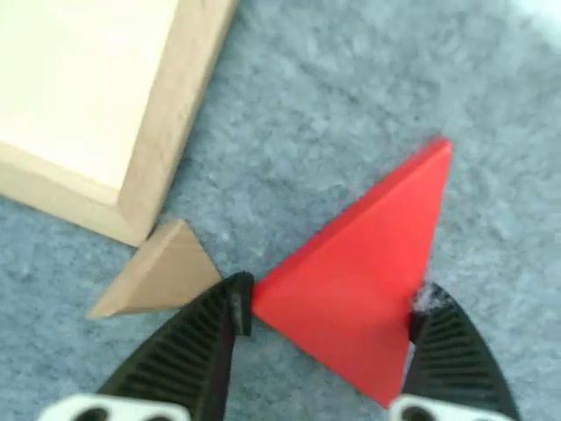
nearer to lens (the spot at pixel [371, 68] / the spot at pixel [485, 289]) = The spot at pixel [371, 68]
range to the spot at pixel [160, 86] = 3 inches
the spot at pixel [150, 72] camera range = 3 inches
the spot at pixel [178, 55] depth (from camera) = 3 inches
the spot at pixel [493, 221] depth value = 4 inches
